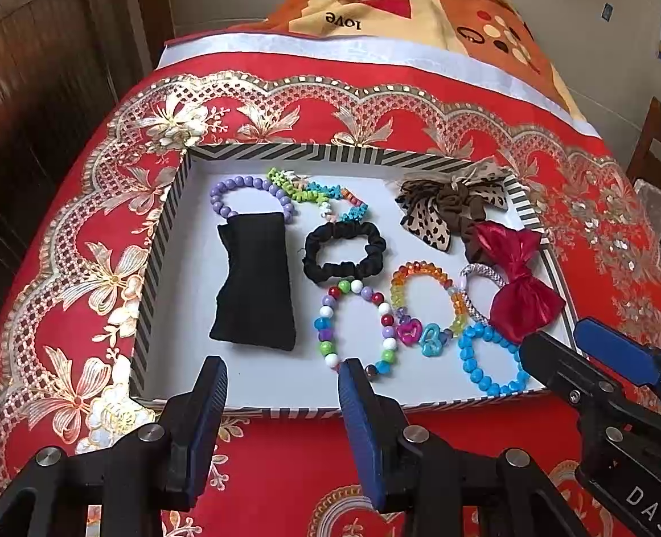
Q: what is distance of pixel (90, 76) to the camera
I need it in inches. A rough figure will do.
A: 17
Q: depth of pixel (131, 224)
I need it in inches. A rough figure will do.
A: 11
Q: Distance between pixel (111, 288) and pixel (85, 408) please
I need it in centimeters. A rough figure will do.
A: 10
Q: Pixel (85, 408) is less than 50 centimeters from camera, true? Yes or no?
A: yes
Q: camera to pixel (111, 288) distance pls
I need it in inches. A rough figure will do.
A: 9
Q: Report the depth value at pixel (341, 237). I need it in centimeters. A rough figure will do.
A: 29
